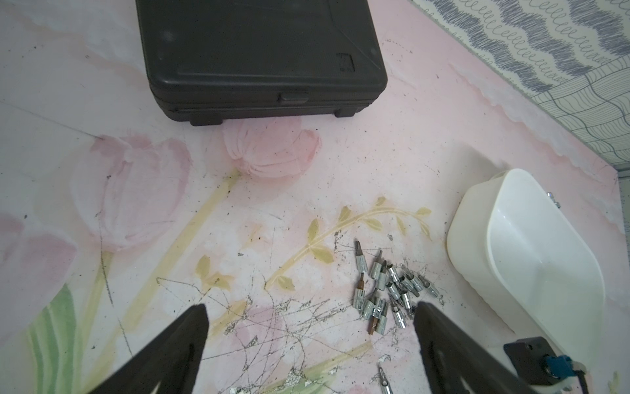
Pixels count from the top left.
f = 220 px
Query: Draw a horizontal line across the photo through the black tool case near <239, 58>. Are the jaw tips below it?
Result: yes
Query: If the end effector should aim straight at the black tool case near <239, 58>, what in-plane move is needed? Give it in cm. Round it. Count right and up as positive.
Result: [-6, +10]
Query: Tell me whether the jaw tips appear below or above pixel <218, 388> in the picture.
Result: above
